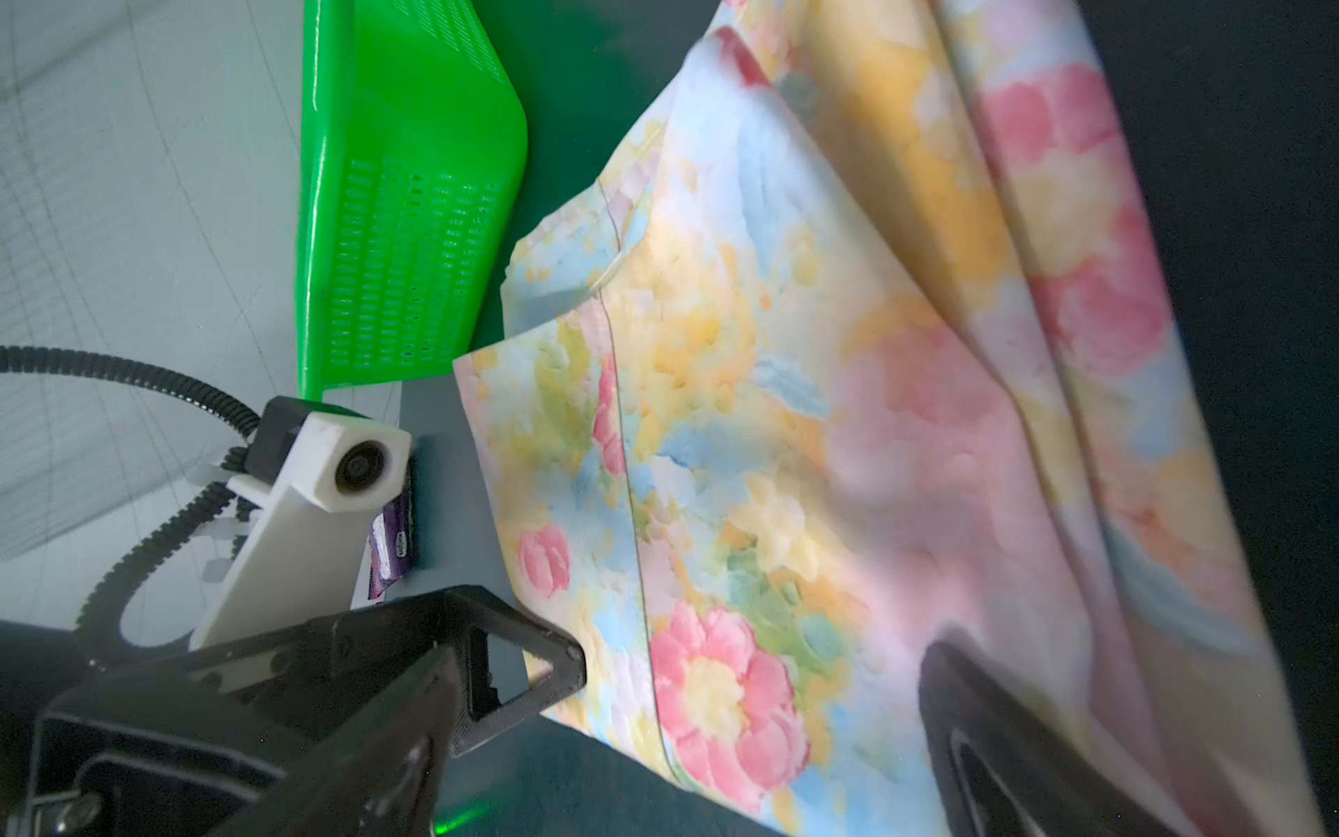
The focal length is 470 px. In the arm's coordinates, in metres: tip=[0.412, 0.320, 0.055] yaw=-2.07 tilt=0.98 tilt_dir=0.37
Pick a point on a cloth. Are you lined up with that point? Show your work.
Cloth: pixel (830, 405)
Spot straight below the gripper: (779, 641)
Error right in the picture: about 0.020 m
Error up in the picture: about 0.054 m
Picture right, in the arm's axes = (cos(yaw), sin(yaw)) = (cos(-2.07), sin(-2.07)) = (-0.479, -0.878)
Picture up, in the arm's axes = (-sin(yaw), cos(yaw)) = (0.878, -0.479)
Move = error right * picture right + error up * picture up = 0.020 * (-0.479, -0.878) + 0.054 * (0.878, -0.479) = (0.038, -0.043) m
Target = tip + move = (0.412, 0.320) + (0.038, -0.043) = (0.450, 0.277) m
Length of the move = sqrt(0.038^2 + (-0.043)^2) = 0.057 m
Lined up (within 0.02 m)? 0.057 >= 0.02, so no
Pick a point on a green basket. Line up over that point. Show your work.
Green basket: pixel (411, 109)
Spot straight below the gripper: (779, 641)
Error right in the picture: about -0.163 m
Error up in the picture: about 0.197 m
Picture right, in the arm's axes = (cos(yaw), sin(yaw)) = (cos(-2.07), sin(-2.07)) = (-0.479, -0.878)
Picture up, in the arm's axes = (-sin(yaw), cos(yaw)) = (0.878, -0.479)
Move = error right * picture right + error up * picture up = -0.163 * (-0.479, -0.878) + 0.197 * (0.878, -0.479) = (0.251, 0.049) m
Target = tip + move = (0.412, 0.320) + (0.251, 0.049) = (0.663, 0.369) m
Length of the move = sqrt(0.251^2 + 0.049^2) = 0.256 m
Lined up already (within 0.02 m)? 0.256 >= 0.02, so no
